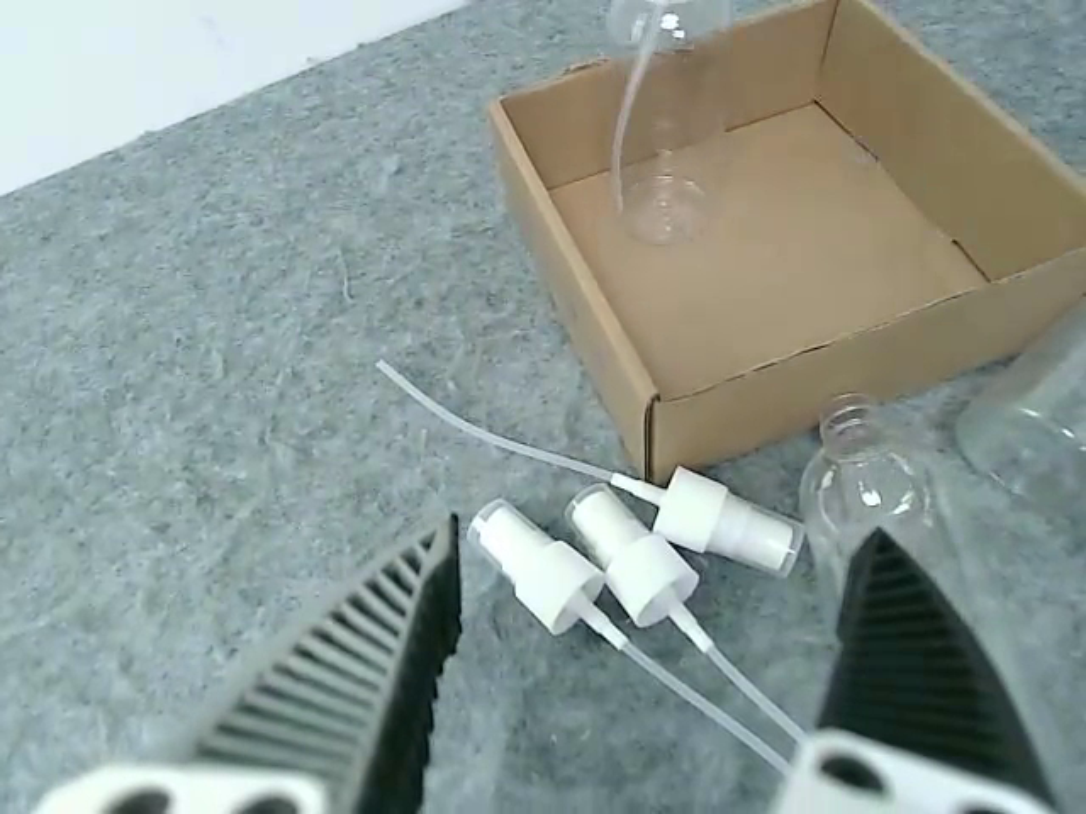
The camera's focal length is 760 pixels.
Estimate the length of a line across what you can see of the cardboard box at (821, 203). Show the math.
Real span: about 18.1 cm
Edge pixels: (554, 298), (1026, 131)
Span in pixels = sqrt((1026 - 554)^2 + (298 - 131)^2) = 501 px
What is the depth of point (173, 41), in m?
0.453
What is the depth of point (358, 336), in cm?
33.7
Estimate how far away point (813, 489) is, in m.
0.248
